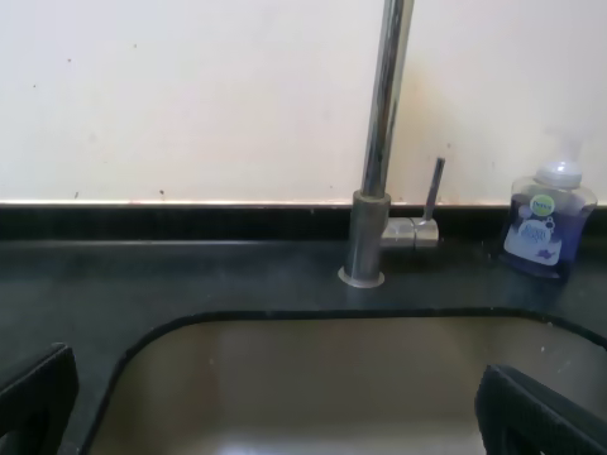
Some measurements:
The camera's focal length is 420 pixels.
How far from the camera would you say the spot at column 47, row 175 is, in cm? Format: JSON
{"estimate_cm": 45.5}

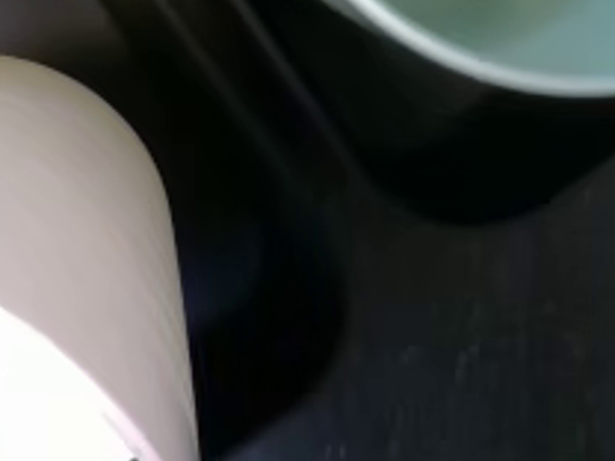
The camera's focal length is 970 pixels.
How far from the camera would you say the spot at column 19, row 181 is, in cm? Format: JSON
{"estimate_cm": 9.7}

